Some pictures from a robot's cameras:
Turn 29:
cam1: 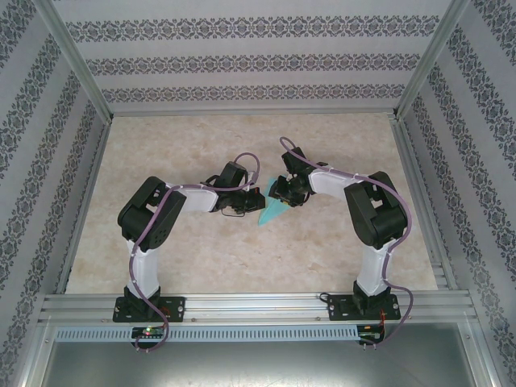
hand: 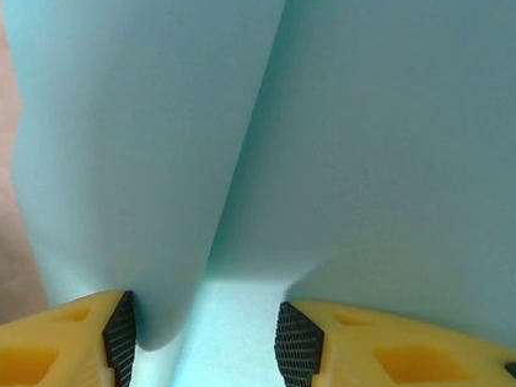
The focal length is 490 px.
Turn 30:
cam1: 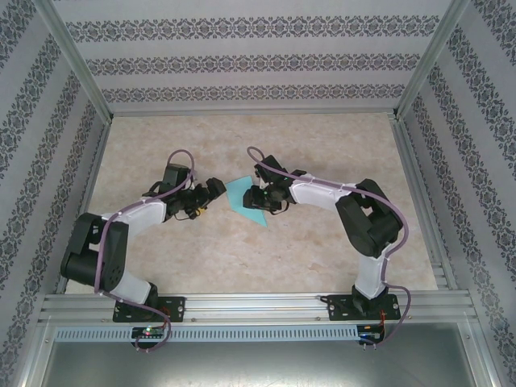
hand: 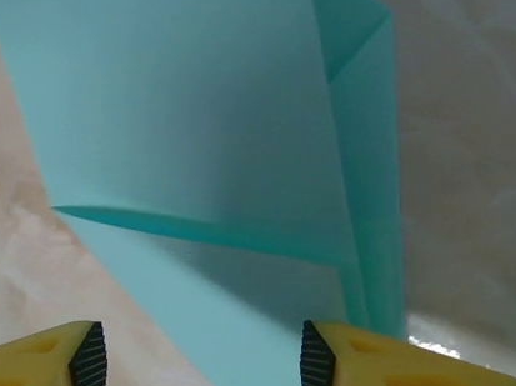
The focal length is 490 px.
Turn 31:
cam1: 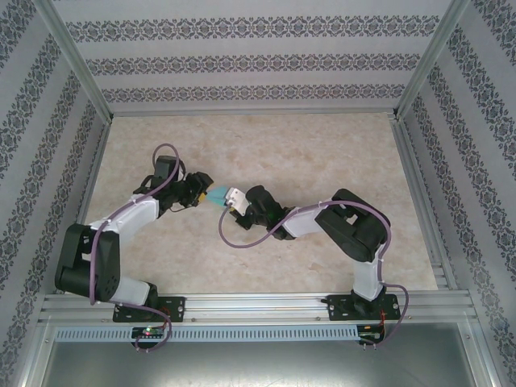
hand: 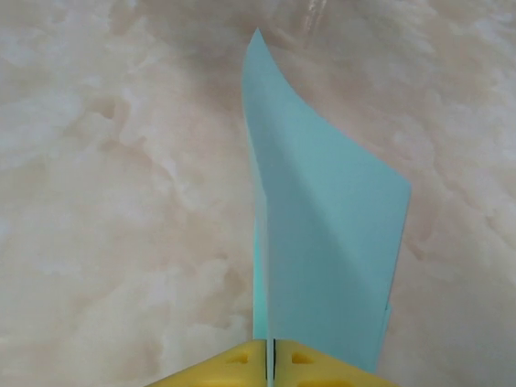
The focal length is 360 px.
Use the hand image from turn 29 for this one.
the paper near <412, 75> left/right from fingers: Right 3 cm.
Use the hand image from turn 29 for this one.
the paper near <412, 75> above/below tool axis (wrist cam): Up 5 cm.
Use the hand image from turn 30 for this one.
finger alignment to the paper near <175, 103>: Left 1 cm and up 4 cm.
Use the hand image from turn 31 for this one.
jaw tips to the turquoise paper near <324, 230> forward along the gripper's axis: 6 cm.
